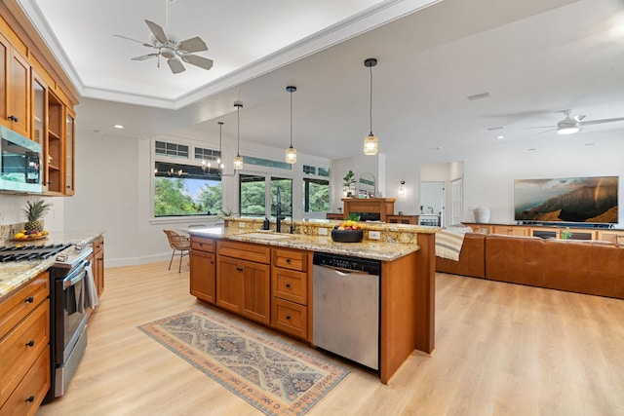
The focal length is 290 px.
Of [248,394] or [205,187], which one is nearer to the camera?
[248,394]

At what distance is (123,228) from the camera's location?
5770mm

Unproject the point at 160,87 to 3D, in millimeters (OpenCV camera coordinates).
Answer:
(-2160, -1723, 4172)

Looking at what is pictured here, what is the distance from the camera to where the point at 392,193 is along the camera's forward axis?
9352mm

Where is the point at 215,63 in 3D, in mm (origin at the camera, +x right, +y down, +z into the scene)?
(-1157, -1738, 3527)

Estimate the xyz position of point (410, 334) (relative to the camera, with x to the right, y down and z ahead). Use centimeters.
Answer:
(83, 106, 245)

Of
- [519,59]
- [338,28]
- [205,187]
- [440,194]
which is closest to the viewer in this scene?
[338,28]

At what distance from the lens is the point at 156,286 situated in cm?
432

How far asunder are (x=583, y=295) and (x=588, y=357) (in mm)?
2128

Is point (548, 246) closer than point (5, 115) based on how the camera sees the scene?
No

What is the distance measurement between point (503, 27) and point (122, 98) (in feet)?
14.1

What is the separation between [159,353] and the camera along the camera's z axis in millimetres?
2459

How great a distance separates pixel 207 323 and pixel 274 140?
528 cm

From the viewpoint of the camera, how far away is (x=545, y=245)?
170 inches

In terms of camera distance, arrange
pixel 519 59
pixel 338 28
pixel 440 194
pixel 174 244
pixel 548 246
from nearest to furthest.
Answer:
1. pixel 338 28
2. pixel 519 59
3. pixel 548 246
4. pixel 174 244
5. pixel 440 194

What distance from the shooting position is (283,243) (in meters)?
2.62

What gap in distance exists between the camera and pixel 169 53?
248 centimetres

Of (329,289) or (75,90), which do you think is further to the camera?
(75,90)

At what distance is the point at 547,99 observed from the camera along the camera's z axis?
445cm

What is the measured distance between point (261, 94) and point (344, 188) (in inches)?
268

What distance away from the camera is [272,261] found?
2.72 meters

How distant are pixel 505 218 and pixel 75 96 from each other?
29.9ft

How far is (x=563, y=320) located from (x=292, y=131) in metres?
5.38
